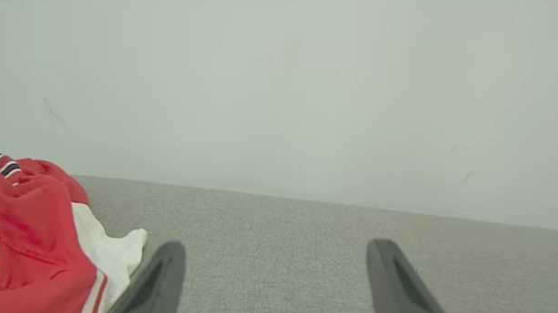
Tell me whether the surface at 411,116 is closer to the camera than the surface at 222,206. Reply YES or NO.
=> NO
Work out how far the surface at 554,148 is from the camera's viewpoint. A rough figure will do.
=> 621 millimeters
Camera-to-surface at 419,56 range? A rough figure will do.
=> 594 millimeters
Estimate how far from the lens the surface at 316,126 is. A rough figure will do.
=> 620 millimeters
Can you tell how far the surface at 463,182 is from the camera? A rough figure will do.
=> 638 millimeters
